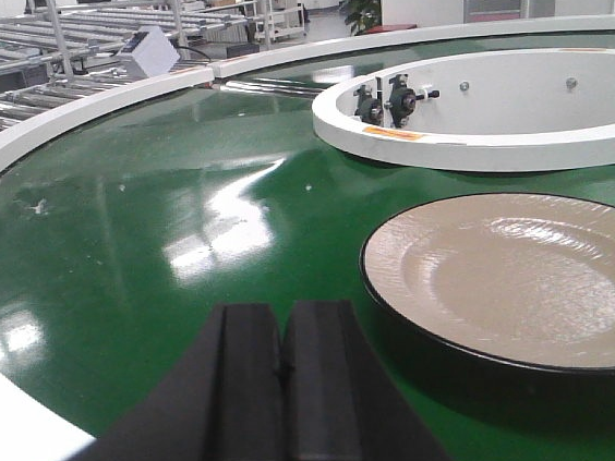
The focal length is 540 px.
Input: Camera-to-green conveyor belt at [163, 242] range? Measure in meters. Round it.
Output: 0.54
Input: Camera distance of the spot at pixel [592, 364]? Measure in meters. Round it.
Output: 0.29
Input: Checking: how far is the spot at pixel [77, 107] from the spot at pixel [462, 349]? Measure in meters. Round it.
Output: 0.95
